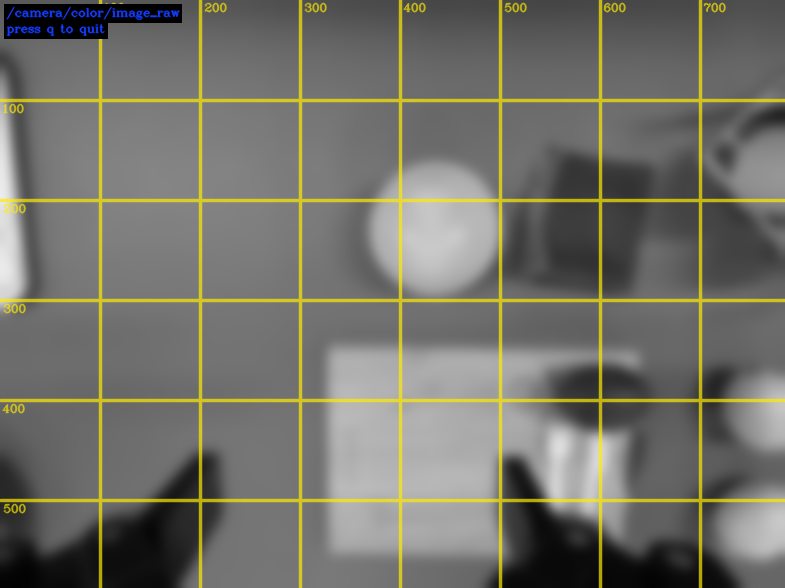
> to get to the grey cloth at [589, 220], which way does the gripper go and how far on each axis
right: 20.7 cm, up: 9.9 cm, forward: 31.9 cm
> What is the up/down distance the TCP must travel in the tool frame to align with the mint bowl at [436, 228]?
up: 9.1 cm
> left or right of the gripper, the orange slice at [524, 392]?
right
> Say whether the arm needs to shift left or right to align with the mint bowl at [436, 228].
right
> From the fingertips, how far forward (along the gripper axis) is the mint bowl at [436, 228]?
approx. 32.6 cm
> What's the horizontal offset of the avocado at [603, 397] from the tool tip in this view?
right: 20.9 cm
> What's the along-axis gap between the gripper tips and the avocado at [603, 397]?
approx. 27.2 cm
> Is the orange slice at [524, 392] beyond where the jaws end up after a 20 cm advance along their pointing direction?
yep
